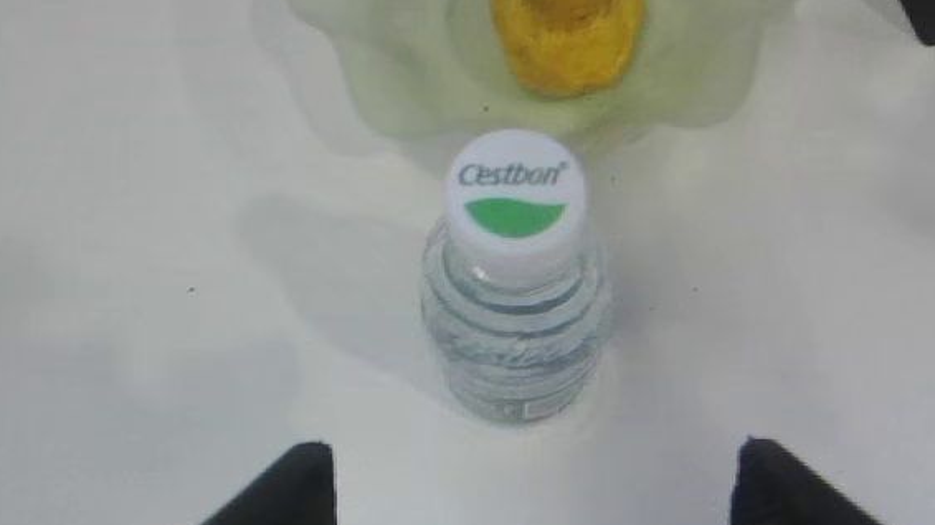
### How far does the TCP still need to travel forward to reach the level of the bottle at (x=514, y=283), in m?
roughly 0.070 m

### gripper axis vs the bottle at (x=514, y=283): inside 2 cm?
yes

